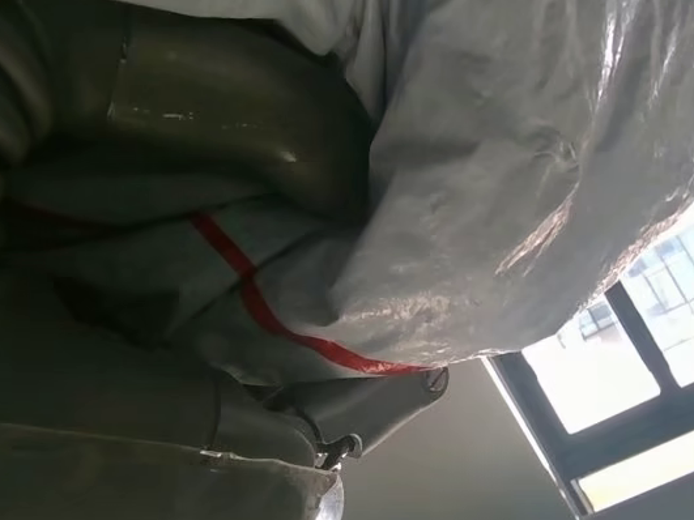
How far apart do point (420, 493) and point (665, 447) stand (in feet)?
3.957

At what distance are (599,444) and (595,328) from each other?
0.583m

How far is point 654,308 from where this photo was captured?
2.603m

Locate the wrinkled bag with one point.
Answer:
(552, 166)

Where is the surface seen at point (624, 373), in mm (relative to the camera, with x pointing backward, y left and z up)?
(-2682, -1381, -564)

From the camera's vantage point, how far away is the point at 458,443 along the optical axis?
2.634m

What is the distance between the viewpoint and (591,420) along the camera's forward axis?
2.748 m

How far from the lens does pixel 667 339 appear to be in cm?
258.9

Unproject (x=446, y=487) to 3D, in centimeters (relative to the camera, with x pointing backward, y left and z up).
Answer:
(-265.8, -48.0, -109.6)

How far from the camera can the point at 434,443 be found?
8.772ft

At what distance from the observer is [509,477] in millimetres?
2556

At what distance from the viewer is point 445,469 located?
265.6 centimetres

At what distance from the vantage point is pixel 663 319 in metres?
2.592
